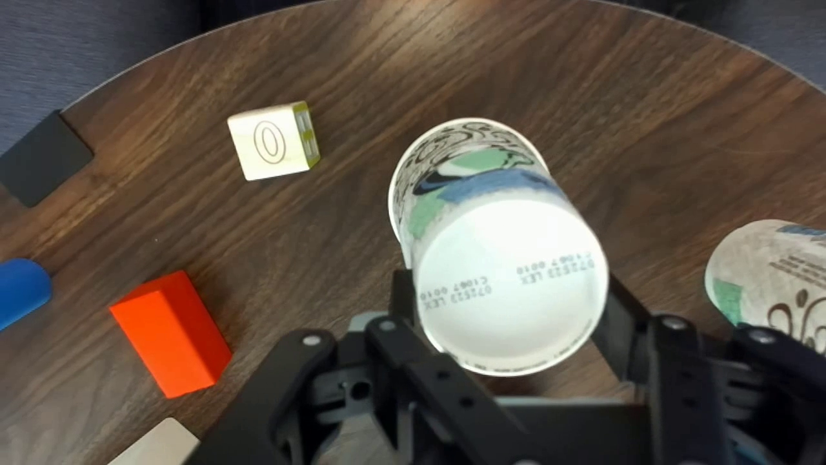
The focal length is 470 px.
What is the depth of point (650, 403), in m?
0.094
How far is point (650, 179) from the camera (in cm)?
25.2
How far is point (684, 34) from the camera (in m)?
0.229
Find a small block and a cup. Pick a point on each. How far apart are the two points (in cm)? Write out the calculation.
Small block: at (273, 134), depth ≈ 21.3 cm
Cup: at (503, 254), depth ≈ 14.7 cm
Difference across the image ≈ 10.5 cm
Depth difference = 21.3 − 14.7 = 6.6 cm
Straight-line distance = √(difference across the image² + depth difference²) = √(10.5² + 6.6²) = 12.4 cm
